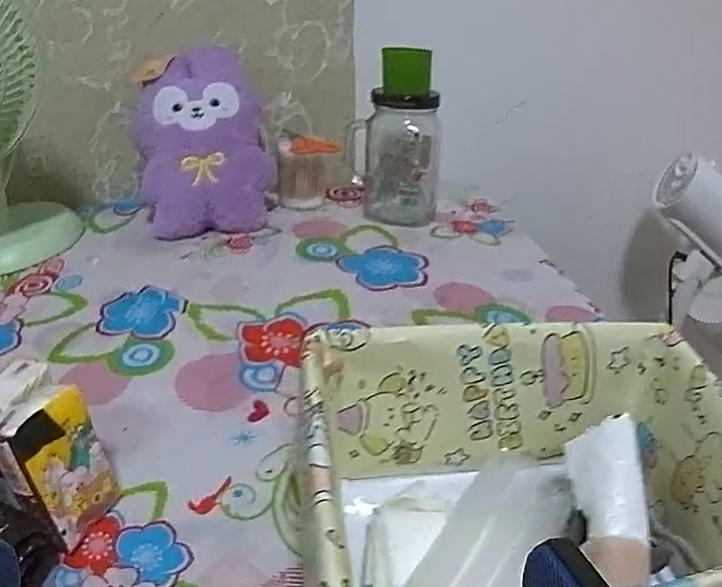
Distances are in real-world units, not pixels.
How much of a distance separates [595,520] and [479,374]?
3.44 inches

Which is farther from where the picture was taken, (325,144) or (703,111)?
(703,111)

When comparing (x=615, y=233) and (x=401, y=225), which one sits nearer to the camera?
(x=401, y=225)

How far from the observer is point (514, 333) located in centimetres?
28.1

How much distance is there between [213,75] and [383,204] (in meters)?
0.233

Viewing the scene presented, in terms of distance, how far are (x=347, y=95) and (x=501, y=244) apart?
0.869 ft

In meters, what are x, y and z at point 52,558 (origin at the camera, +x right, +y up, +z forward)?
(-0.147, -0.127, 0.247)

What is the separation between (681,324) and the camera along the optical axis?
0.785 meters

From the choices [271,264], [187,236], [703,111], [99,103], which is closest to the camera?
[271,264]

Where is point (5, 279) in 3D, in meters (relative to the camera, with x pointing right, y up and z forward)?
(-0.346, 0.022, 0.528)

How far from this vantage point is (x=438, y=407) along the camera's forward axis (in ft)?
0.942

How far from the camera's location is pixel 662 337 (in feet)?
0.963

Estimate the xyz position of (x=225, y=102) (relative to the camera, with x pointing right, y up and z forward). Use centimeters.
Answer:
(-13.7, 20.5, 61.4)

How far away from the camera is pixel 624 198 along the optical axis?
85.8 cm

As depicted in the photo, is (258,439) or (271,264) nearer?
(258,439)

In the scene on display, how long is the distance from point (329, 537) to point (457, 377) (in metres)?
0.129

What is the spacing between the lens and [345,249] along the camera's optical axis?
1.936ft

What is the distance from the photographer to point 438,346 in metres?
0.276

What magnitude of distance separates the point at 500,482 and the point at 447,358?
0.061 m

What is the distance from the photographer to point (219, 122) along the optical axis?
603 millimetres

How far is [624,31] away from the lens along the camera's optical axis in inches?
29.08

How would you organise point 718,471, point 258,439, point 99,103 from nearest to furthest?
point 718,471 < point 258,439 < point 99,103

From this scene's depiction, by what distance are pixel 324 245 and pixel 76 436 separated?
37.0 cm
